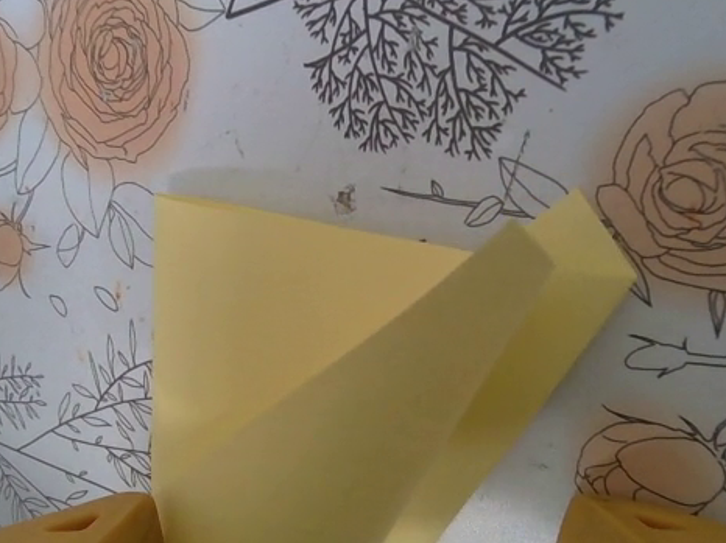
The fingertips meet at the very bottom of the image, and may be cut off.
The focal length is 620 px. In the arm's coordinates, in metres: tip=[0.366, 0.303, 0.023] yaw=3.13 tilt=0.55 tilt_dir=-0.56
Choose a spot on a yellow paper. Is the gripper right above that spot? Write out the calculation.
Yellow paper: pixel (351, 377)
Spot straight below the gripper: (390, 500)
Offset right in the picture ≈ -0.007 m
Offset up in the picture ≈ 0.020 m
Picture right, in the arm's axes = (cos(yaw), sin(yaw)) = (cos(3.13), sin(3.13)) = (-1.000, 0.012)
Picture up, in the arm's axes = (-sin(yaw), cos(yaw)) = (-0.012, -1.000)
Move = offset right × picture right + offset up × picture up = -0.007 × (-1.000, 0.012) + 0.020 × (-0.012, -1.000) = (0.007, -0.020) m
Goal = tip + move = (0.366, 0.303) + (0.007, -0.020) = (0.373, 0.283) m
Distance to move = √(0.007² + (-0.020)²) = 0.021 m
Lined up (within 0.02 m)? 0.021 ≥ 0.02, so no
